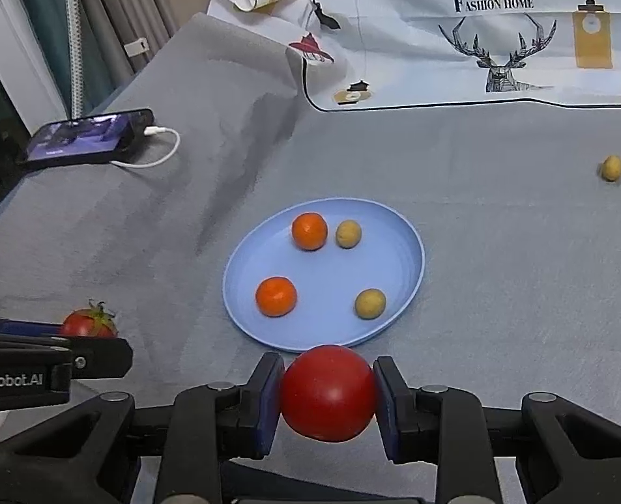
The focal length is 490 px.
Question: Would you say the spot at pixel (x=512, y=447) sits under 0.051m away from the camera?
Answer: No.

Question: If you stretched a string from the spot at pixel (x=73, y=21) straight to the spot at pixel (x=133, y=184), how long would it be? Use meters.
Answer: 0.531

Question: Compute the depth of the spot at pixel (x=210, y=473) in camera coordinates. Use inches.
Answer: 2.6

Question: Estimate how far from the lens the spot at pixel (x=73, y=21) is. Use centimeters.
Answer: 74.6

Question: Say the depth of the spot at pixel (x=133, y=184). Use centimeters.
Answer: 45.2

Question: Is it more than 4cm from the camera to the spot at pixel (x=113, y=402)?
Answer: Yes.

